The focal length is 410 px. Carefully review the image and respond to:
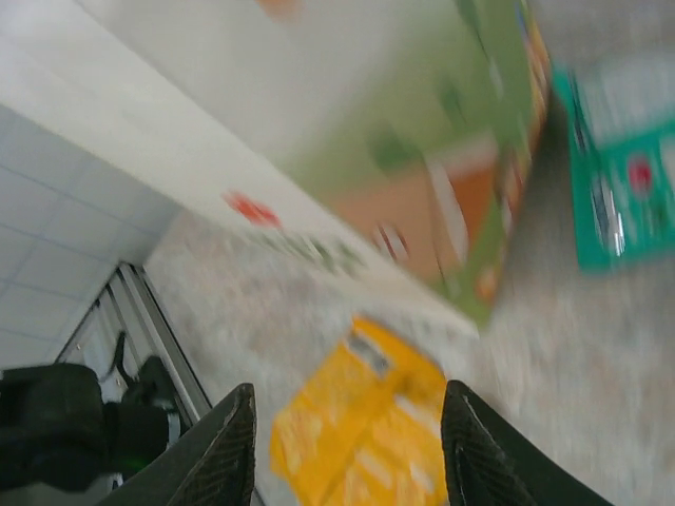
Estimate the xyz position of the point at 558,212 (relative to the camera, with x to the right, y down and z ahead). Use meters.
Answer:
(0.141, -0.027, 0.267)

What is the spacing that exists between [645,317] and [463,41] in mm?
178

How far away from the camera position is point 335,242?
7.03 inches

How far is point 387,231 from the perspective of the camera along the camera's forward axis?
0.545 feet

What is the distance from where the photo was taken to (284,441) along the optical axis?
29.2 cm

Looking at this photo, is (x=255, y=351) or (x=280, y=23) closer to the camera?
(x=280, y=23)

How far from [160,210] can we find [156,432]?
358 mm

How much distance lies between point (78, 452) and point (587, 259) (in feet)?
1.251

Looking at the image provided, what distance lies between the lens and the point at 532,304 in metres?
0.256

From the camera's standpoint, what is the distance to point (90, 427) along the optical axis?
31.4cm

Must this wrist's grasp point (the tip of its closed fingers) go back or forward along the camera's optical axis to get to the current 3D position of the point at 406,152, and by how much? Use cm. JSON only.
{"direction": "forward", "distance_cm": 5.2}

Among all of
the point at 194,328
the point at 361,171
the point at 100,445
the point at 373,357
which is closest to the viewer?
the point at 361,171

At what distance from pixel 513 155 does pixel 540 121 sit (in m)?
0.056

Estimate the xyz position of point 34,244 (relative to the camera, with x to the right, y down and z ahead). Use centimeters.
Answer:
(-41.0, -1.3, 54.4)

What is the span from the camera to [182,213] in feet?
1.879

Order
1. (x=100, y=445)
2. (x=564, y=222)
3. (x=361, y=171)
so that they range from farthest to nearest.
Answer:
1. (x=100, y=445)
2. (x=564, y=222)
3. (x=361, y=171)

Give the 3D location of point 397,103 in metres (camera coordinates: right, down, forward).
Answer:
(0.018, -0.049, 0.134)

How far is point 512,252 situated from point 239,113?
22.1 centimetres

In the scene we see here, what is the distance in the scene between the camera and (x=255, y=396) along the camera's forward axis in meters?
0.365

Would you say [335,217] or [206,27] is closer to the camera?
[206,27]

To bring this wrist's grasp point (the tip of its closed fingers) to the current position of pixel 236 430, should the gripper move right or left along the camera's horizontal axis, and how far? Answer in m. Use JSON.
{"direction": "left", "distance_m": 0.022}

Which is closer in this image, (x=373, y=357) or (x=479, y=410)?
(x=479, y=410)

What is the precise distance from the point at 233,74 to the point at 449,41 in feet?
0.259

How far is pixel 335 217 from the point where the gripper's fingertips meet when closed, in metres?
0.071

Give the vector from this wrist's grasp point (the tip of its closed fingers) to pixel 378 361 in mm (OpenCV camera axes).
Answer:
(24, 42, 199)

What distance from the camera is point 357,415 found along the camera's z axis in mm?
269

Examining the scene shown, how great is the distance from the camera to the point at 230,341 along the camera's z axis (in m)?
0.414
